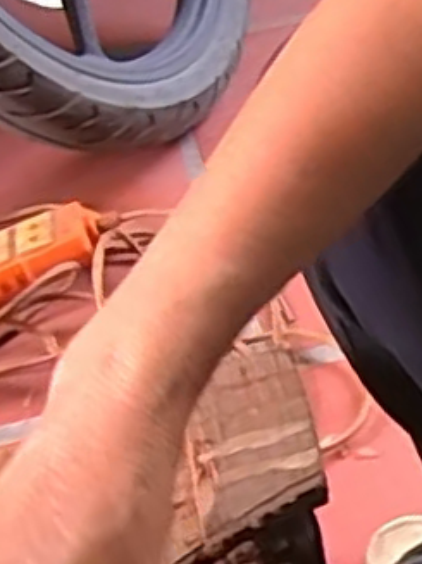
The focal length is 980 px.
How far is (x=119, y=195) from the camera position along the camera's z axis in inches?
38.65

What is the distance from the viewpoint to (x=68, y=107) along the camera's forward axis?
0.84m

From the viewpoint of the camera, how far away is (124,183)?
0.99 meters

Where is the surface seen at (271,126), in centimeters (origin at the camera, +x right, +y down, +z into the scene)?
(2.1, -5.3, 33.4)

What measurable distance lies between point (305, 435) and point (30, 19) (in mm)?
695

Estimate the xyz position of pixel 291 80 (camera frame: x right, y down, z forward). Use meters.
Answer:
(0.029, -0.072, 0.345)

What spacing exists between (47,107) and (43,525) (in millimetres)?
596

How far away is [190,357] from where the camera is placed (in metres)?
0.31

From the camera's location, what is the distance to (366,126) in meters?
0.34

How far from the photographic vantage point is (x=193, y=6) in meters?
1.06

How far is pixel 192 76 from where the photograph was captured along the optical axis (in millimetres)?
973

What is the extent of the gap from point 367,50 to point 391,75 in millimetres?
12

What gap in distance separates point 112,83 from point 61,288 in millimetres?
197

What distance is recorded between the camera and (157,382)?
30.1cm

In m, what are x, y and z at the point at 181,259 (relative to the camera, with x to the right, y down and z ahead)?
(-0.009, -0.008, 0.318)

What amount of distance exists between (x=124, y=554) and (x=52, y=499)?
2.5cm

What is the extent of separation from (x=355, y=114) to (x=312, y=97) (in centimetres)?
1.6

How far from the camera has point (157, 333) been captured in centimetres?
30.6
